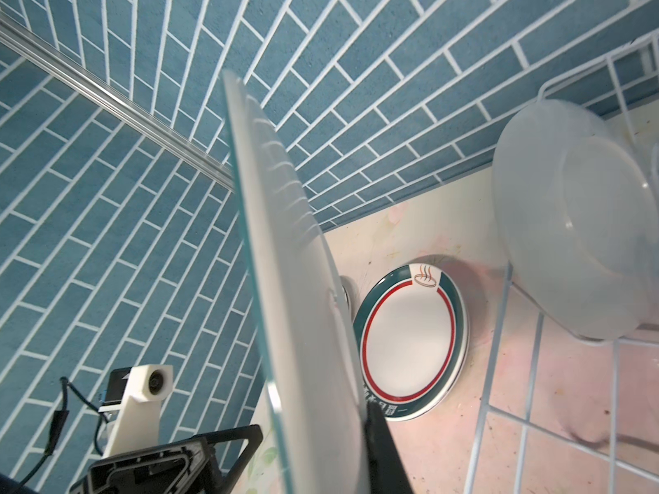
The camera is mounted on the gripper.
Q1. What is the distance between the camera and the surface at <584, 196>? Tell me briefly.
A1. From where the picture was taken, the surface at <584, 196> is about 184 millimeters away.

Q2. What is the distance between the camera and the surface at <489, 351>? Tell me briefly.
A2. From where the picture was taken, the surface at <489, 351> is about 294 millimeters away.

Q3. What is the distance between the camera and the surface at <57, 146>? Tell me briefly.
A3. From where the picture was taken, the surface at <57, 146> is about 592 millimeters away.

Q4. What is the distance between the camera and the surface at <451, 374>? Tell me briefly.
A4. From where the picture was taken, the surface at <451, 374> is about 284 millimeters away.

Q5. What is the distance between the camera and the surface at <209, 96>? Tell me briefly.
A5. From where the picture was taken, the surface at <209, 96> is about 556 millimeters away.

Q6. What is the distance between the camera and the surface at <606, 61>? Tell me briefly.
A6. From where the picture was taken, the surface at <606, 61> is about 293 millimeters away.

